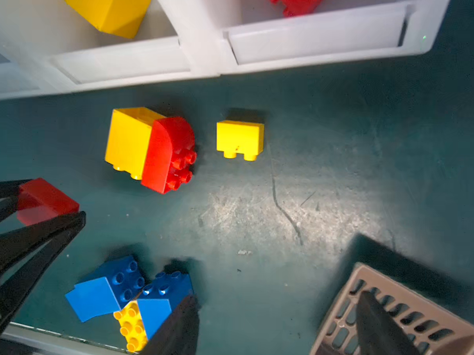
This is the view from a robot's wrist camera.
Q: Please report the distance between the lens and the yellow brick at (130, 320). In centimetres, please. Number only.
A: 24
Q: how should u move the fingers to reach the red lego at (172, 156) (side, height, depth)
In centimetres, please. Number only. Count left and up and forward as positive.
A: 7, 1, 11
Q: Report the distance the yellow lego at (239, 136) lies ahead of the fingertips along the gripper's heading. In centimetres, please. Number only.
A: 11
Q: Side of the yellow lego at (239, 136) with respect to the end effector: left or right?
A: left
Q: Work out how far left or right the yellow brick at (130, 320) is from the claw. In centimetres, please. Number only. Positive means left.
A: 12
